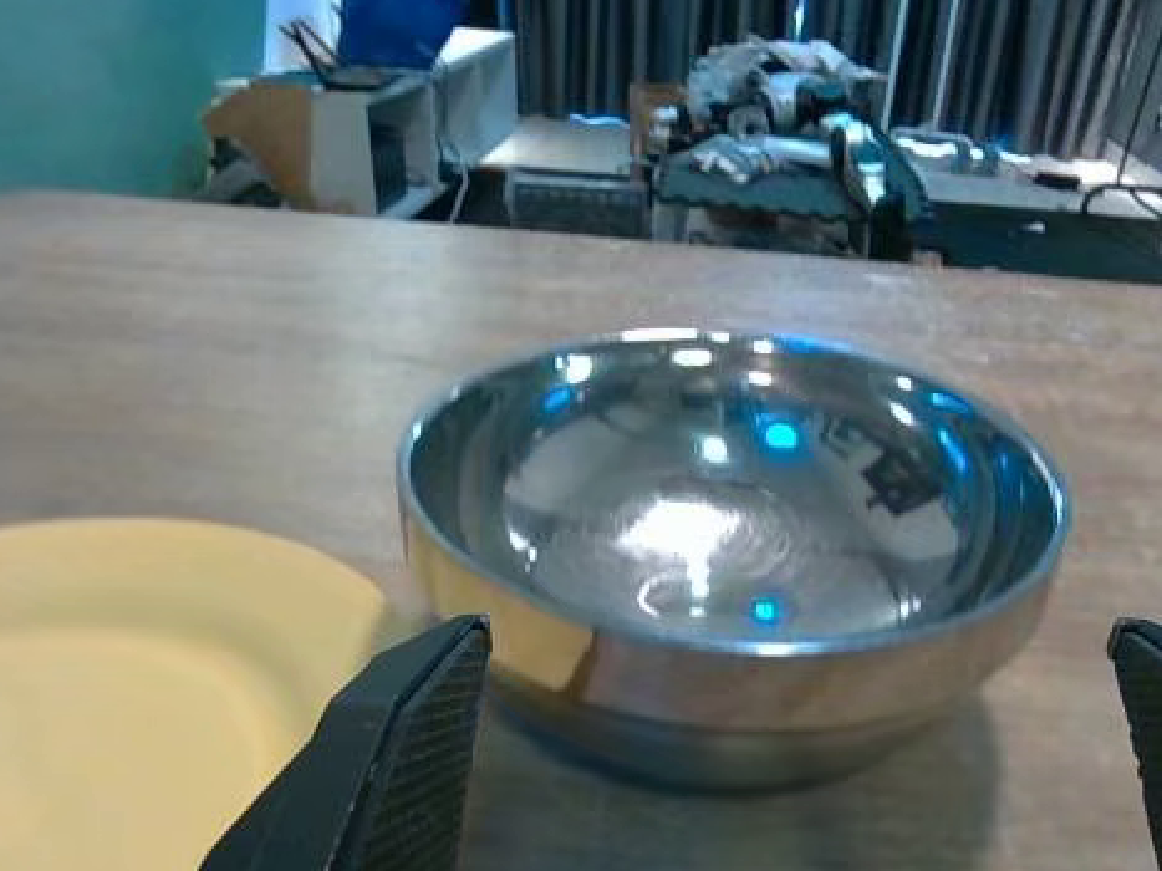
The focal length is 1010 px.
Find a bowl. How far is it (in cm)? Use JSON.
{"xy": [747, 556], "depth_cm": 29.0}
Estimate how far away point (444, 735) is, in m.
0.092
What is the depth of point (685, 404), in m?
0.307
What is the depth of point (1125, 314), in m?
0.605
